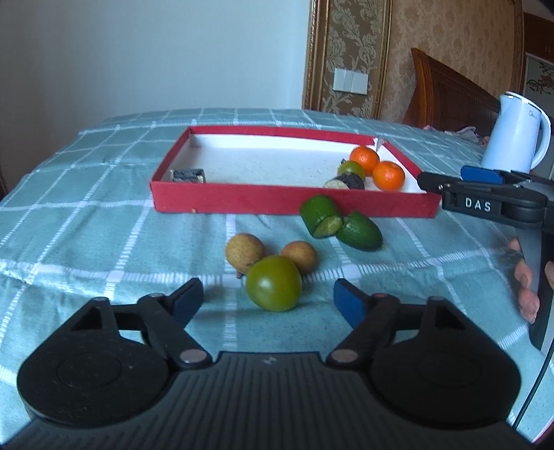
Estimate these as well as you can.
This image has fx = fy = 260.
- will need to grip the green fruit near (x=274, y=280), how wide is it
Answer in mm. No need to be exact.
- 35mm
- Which is the more distant of the green fruit near (x=274, y=280) and the red-rimmed tray?
- The red-rimmed tray
